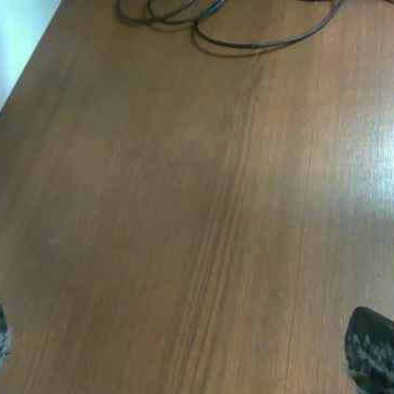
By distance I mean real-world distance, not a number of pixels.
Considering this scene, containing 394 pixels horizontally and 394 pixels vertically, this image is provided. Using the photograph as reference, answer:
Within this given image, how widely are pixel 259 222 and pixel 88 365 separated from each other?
0.24 m

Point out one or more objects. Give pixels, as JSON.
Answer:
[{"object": "cables", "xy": [241, 46]}]

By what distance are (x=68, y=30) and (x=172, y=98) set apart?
297mm

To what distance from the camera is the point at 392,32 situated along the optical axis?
48.7 cm

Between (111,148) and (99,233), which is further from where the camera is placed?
(111,148)

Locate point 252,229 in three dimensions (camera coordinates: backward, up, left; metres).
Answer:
(-0.396, -0.036, -0.061)

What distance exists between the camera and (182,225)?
414 mm

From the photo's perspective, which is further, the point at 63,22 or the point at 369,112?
the point at 63,22

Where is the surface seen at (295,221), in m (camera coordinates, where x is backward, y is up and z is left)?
(-0.390, -0.027, -0.107)

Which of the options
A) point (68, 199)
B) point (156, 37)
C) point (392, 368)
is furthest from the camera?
point (156, 37)

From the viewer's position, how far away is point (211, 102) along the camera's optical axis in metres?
0.49

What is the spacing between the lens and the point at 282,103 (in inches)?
18.42

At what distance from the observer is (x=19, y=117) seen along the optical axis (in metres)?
0.56

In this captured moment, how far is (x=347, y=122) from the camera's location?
0.43 m

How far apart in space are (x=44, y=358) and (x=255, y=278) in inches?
9.54

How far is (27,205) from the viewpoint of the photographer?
0.48 metres

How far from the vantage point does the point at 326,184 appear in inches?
15.89

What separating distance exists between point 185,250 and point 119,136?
0.659ft
